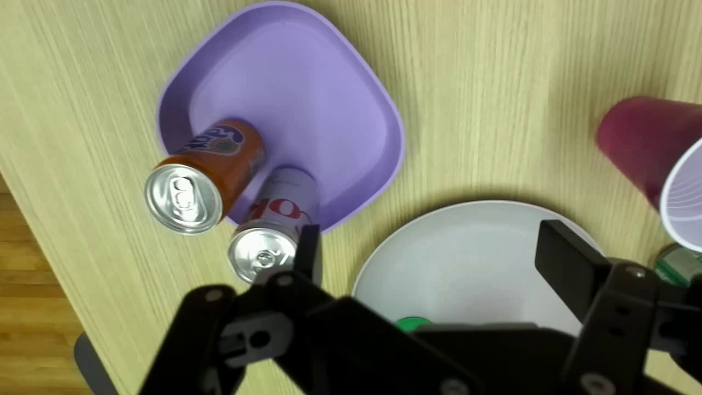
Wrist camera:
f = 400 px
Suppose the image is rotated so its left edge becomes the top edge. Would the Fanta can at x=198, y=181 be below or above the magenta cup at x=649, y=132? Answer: Above.
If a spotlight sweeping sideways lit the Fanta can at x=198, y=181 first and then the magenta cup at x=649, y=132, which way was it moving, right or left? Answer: Right.
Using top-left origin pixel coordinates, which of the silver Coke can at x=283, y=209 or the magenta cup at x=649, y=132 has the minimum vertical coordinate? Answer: The magenta cup.
